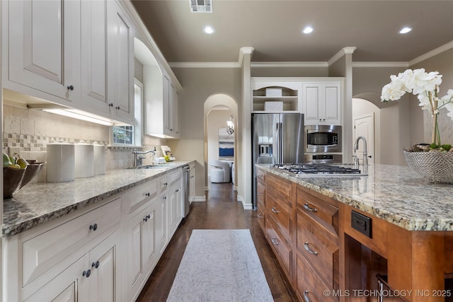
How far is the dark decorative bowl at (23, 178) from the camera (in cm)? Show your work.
Edge pixels: (3, 172), (44, 163)
Physical span ≈ 17.1 cm
Span in pixels = √((44 - 3)² + (172 - 163)²) = 42 px
Focal length ≈ 210 px
Distance = focal length · physical span / span in pixels = 210 · 17.1 / 42 = 85.5 cm
